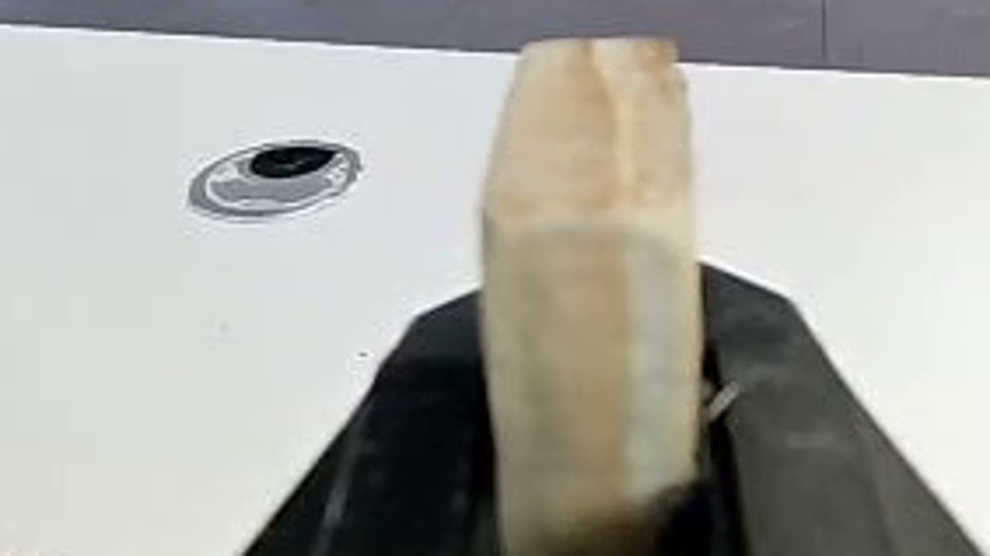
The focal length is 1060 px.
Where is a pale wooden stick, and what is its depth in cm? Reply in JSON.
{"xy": [589, 201], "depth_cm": 6.3}
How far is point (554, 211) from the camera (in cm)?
6.2
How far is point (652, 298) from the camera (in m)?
0.063
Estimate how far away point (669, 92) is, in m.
0.075
